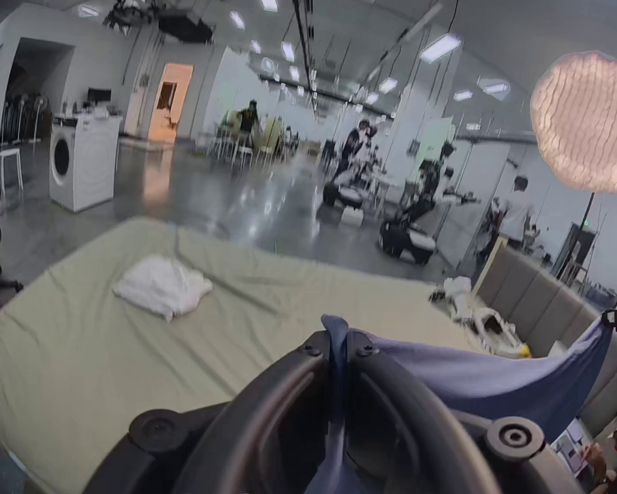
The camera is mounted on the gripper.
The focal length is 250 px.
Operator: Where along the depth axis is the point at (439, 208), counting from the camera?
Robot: 367.5 cm
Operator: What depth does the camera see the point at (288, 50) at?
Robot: 557.0 cm
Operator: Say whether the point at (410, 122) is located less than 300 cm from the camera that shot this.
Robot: No
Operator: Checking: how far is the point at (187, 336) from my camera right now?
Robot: 58.9 cm
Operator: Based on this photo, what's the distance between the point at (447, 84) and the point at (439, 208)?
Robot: 393.5 cm
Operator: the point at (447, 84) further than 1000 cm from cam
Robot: No
